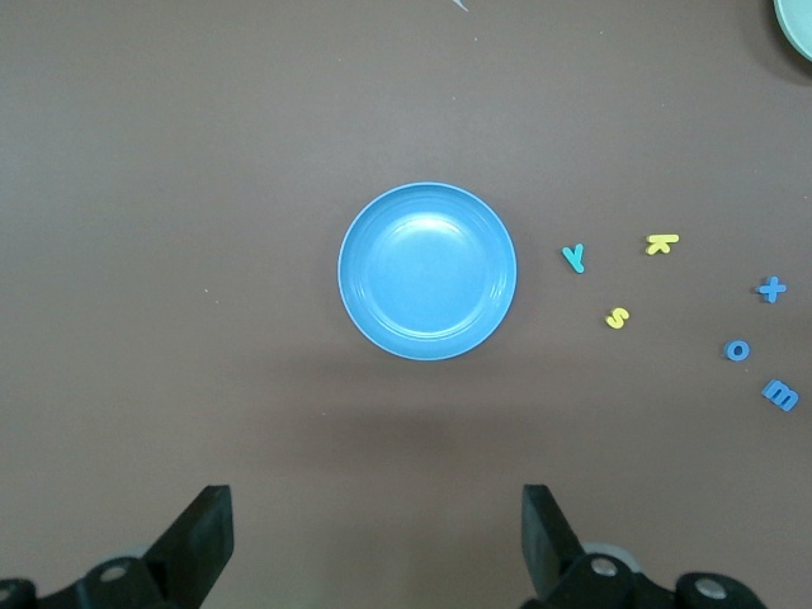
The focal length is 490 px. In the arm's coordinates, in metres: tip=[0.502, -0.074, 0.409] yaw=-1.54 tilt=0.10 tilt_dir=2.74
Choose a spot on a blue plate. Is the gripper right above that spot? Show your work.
Blue plate: at (426, 259)
Where the gripper would land: (415, 301)
Offset right in the picture ≈ 0.013 m
Offset up in the picture ≈ 0.048 m
Picture right, in the arm's axes = (cos(yaw), sin(yaw)) = (cos(-1.54), sin(-1.54)) = (0.031, -1.000)
Picture up, in the arm's axes = (-sin(yaw), cos(yaw)) = (1.000, 0.031)
Move = offset right * picture right + offset up * picture up = 0.013 * (0.031, -1.000) + 0.048 * (1.000, 0.031) = (0.048, -0.012) m
Target = tip + move = (0.502, -0.074) + (0.048, -0.012) = (0.550, -0.086) m
Distance to move = sqrt(0.048^2 + (-0.012)^2) = 0.049 m
Lined up (within 0.02 m)? 0.049 >= 0.02, so no
